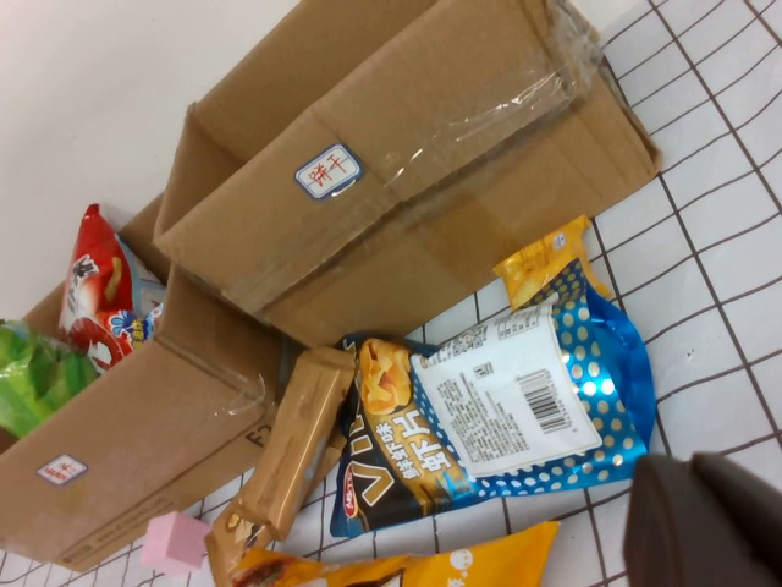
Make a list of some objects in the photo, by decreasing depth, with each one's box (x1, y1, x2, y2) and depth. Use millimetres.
1. red snack bag: [60, 204, 165, 373]; 600 mm
2. green snack bag: [0, 320, 98, 439]; 595 mm
3. pink cube: [141, 511, 210, 575]; 567 mm
4. brown snack package: [205, 426, 346, 587]; 543 mm
5. cardboard box: [0, 198, 281, 571]; 538 mm
6. brown snack package: [237, 347, 354, 541]; 504 mm
7. small yellow snack packet: [494, 215, 612, 311]; 470 mm
8. cardboard box: [155, 0, 660, 346]; 434 mm
9. blue chip bag: [331, 259, 656, 537]; 375 mm

